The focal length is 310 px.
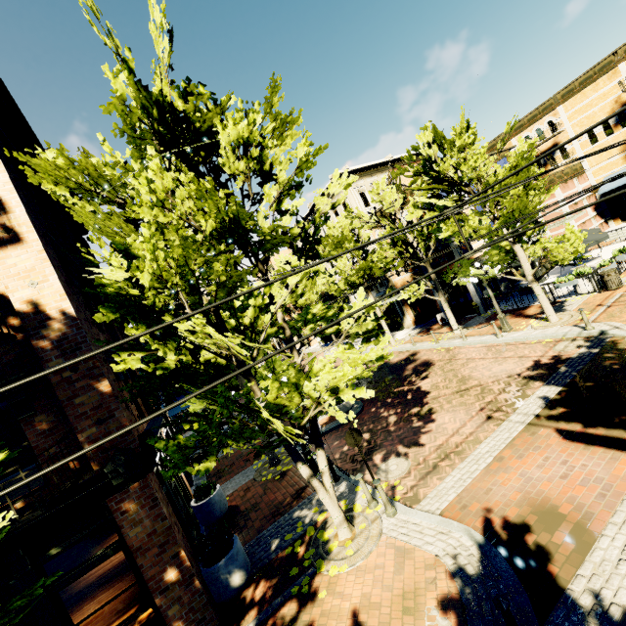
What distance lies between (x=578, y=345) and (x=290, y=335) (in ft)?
34.8

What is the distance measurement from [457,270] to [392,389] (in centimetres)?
837

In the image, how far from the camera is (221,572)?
691 cm

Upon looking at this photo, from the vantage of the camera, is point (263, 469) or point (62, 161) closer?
point (62, 161)

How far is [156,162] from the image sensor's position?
5.48m

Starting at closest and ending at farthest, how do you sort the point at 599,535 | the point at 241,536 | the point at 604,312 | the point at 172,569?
the point at 599,535, the point at 172,569, the point at 241,536, the point at 604,312

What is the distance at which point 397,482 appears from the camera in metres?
8.48

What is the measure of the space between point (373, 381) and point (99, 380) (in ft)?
45.9

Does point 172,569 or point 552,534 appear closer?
point 552,534

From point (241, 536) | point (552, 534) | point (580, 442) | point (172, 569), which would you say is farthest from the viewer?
point (241, 536)

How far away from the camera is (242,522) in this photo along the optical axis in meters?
9.80

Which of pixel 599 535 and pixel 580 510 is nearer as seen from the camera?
pixel 599 535

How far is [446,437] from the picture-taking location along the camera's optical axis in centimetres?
947

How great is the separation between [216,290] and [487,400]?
948 centimetres

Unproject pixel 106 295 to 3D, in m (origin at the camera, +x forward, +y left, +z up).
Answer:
(4.53, 2.99, 0.25)

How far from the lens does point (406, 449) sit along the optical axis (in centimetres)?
983

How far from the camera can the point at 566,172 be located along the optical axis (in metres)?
25.3

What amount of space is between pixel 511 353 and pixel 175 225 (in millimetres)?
13619

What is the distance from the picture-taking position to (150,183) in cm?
509

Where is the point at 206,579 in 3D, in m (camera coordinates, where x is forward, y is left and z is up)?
(6.90, 2.34, -5.88)

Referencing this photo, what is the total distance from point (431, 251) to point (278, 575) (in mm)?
18197

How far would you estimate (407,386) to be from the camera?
14.7 m

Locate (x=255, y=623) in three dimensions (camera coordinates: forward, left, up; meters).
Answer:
(6.16, 1.13, -6.11)
